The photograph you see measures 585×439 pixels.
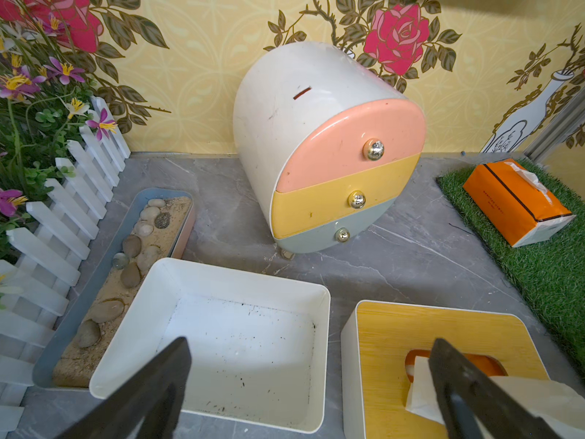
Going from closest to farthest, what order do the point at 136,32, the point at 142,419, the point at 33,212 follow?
the point at 142,419
the point at 33,212
the point at 136,32

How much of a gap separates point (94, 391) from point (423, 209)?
0.55 meters

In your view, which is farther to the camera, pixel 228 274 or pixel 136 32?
pixel 136 32

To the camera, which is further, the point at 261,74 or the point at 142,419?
the point at 261,74

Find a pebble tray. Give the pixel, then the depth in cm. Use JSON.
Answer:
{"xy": [124, 274], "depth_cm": 34.5}

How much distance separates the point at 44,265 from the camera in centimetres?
32.0

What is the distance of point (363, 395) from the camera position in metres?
0.25

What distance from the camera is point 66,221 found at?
0.36 m

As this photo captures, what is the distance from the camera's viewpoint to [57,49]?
0.38 meters

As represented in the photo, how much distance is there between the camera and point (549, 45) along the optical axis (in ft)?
1.57

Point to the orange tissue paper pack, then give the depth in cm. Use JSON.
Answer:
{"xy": [511, 201], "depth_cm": 43.2}

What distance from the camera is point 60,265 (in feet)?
1.13

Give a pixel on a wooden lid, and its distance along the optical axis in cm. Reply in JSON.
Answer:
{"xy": [382, 342], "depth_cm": 27.1}

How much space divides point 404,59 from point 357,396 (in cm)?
54.3

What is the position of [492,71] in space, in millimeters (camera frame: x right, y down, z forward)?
(445, -308, 510)

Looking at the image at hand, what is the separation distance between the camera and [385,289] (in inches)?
15.63

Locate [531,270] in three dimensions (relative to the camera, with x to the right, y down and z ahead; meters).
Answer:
(0.433, 0.086, 0.422)

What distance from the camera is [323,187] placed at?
28.1 centimetres

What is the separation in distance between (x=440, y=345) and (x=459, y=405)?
1.7cm

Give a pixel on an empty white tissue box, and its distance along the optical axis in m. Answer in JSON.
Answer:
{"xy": [218, 272], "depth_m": 0.305}

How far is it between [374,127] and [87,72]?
48.3cm
